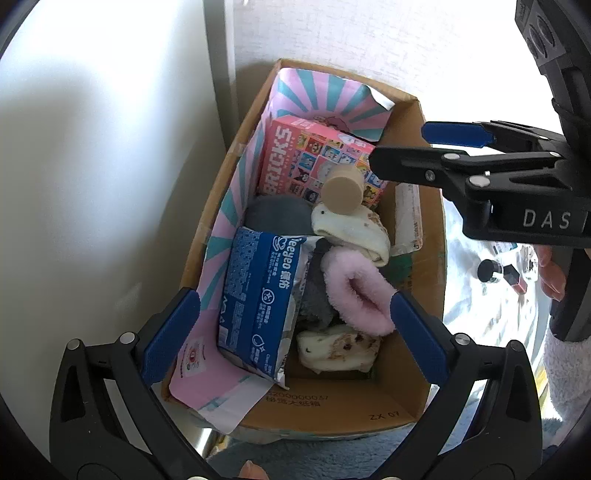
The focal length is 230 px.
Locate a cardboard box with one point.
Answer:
[403,398]

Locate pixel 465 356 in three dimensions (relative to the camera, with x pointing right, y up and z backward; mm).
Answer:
(56, -37, -51)

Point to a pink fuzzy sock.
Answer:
(355, 291)

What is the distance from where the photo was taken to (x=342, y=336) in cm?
19.6

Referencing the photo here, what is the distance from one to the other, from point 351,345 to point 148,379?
18.5 centimetres

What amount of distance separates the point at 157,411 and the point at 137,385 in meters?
0.01

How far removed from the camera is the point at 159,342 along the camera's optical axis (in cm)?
6.7

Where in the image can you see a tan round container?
[342,190]

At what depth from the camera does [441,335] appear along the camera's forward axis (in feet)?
0.22

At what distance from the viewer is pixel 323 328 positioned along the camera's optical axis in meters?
0.20

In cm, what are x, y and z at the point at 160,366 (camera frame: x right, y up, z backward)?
(-4.9, -4.6, -6.4)

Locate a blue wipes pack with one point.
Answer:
(255, 299)

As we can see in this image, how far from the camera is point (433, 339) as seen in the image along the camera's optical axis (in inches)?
2.62

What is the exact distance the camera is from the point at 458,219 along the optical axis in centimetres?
28.9

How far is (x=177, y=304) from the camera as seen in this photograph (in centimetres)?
8.9

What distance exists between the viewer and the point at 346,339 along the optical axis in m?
0.20
